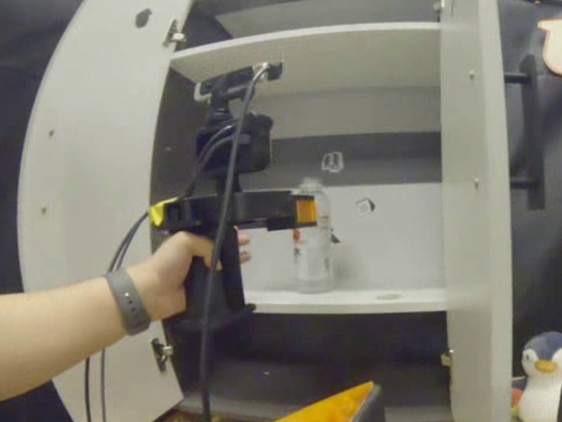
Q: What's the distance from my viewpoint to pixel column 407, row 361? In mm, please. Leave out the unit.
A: 755
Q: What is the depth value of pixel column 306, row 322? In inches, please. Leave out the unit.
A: 34.3
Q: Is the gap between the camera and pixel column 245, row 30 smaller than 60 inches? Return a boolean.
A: true
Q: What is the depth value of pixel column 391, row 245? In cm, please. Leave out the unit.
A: 75.1
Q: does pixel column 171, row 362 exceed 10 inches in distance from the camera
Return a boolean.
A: true
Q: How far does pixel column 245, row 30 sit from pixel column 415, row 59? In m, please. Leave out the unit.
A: 0.412
